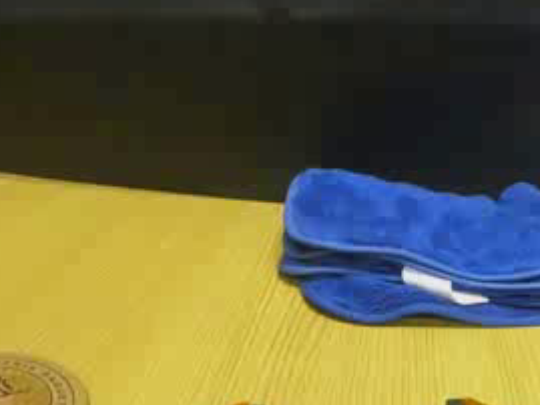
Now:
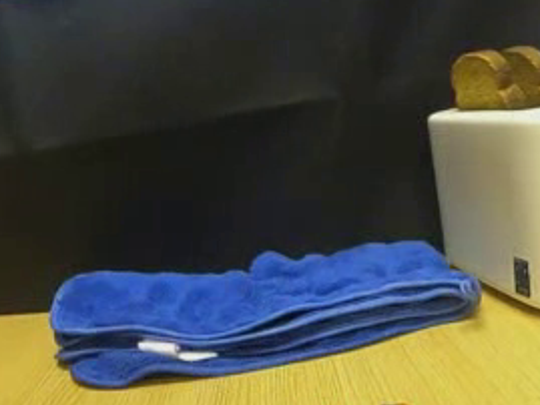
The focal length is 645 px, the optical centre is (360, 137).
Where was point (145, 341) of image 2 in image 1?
[409, 271]
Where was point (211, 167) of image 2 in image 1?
[484, 79]
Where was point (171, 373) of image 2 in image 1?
[438, 316]
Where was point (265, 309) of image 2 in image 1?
out of view
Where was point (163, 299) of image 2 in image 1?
[415, 219]
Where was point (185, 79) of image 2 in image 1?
out of view
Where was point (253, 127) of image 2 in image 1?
out of view
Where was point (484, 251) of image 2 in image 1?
out of view
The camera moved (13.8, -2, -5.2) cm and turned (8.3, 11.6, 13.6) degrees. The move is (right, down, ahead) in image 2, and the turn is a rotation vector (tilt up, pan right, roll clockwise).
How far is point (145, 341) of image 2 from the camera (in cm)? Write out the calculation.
In image 1: (409, 271)
Lens distortion: too large to triangulate
Depth ~ 43.7 cm
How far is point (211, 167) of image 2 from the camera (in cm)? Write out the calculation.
In image 1: (484, 79)
Lens distortion: too large to triangulate
Depth ~ 63.9 cm
